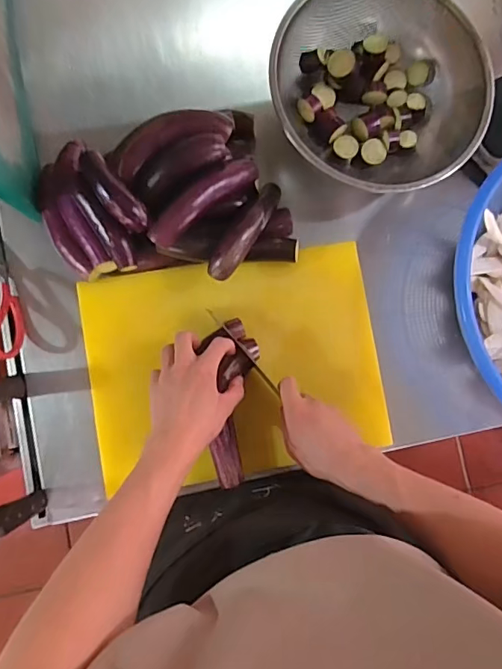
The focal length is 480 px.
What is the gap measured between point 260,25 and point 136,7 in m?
0.186

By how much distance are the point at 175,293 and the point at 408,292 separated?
34.8 centimetres

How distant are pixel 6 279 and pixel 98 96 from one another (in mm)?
300

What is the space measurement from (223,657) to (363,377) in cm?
42.5

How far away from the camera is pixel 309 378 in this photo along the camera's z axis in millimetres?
686

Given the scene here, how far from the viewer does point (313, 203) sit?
0.798 metres

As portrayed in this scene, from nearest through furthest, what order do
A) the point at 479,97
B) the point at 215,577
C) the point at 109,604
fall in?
the point at 109,604
the point at 215,577
the point at 479,97

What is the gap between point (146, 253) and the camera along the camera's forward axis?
2.131 ft

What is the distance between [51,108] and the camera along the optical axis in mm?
693

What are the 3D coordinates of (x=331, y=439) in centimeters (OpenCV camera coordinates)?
(9.3, 12.1, 55.0)

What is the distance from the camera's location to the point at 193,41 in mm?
722

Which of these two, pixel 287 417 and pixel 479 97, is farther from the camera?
pixel 479 97

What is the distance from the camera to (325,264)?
2.225 ft

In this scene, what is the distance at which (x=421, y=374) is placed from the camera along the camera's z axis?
2.367ft

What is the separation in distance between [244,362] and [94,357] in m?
0.209

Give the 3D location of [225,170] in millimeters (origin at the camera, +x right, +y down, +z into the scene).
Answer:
(-32, -213, 621)

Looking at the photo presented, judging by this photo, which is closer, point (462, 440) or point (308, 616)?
point (308, 616)

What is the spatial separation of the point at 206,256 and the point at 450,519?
431 millimetres

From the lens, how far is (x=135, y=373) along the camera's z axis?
0.673m

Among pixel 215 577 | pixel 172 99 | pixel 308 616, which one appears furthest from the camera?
pixel 172 99

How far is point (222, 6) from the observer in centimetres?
72.4

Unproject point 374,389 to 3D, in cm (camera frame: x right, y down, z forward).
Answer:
(17.7, 7.8, 68.1)
